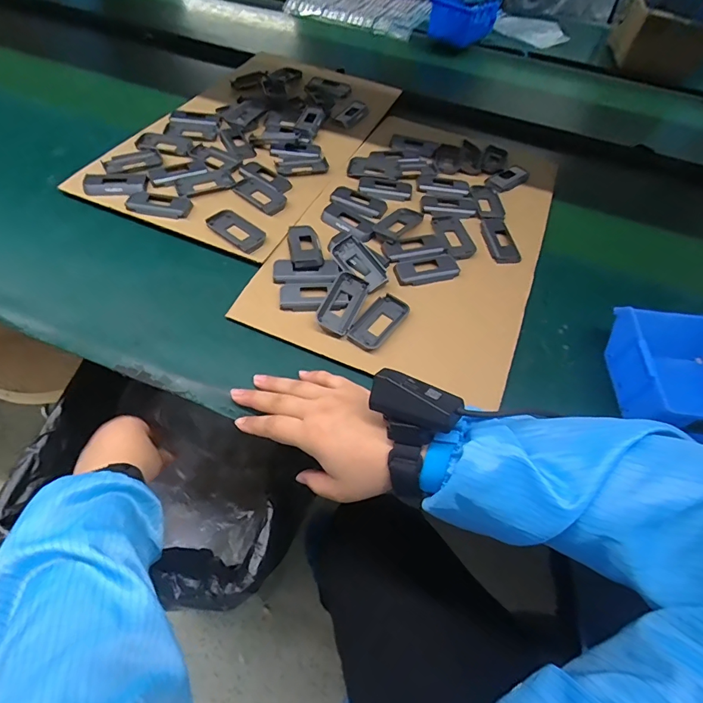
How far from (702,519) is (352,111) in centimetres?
70.9

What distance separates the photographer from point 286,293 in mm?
471

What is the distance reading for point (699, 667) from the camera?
0.21 metres

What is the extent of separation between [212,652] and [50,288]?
0.80m

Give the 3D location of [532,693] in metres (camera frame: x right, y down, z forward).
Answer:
(0.107, 0.202, 0.250)

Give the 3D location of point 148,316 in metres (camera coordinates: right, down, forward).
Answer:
(-0.221, -0.038, 0.461)

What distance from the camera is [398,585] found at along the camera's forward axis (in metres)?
0.43

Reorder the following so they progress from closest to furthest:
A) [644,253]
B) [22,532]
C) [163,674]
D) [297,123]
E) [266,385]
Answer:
1. [163,674]
2. [22,532]
3. [266,385]
4. [644,253]
5. [297,123]

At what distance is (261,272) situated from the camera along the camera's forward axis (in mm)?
484

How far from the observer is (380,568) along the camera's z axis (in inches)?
17.47

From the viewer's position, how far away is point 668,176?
0.67m

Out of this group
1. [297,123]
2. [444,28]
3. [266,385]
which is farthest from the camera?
[444,28]

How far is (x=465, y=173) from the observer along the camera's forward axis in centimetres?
63.6

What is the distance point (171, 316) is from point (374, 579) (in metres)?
0.35

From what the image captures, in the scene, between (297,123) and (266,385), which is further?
(297,123)

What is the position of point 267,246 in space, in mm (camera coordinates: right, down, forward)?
(-100, -126, 508)

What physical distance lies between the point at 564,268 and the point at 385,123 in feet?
1.36

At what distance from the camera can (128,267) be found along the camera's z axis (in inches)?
19.50

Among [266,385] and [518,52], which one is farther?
[518,52]

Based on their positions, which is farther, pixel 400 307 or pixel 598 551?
pixel 400 307

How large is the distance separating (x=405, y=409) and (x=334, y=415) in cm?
6.6

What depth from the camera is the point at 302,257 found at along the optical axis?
49.3 cm

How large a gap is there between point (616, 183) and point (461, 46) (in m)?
0.46
